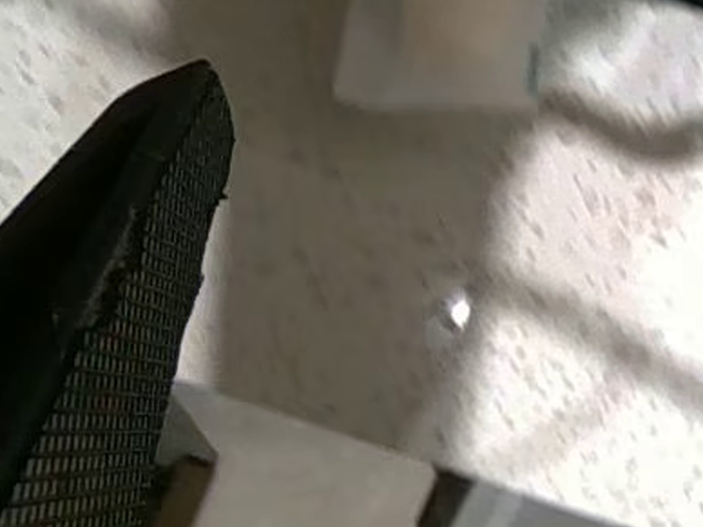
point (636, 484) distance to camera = 314 mm
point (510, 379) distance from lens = 305 mm
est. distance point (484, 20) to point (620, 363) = 121 mm
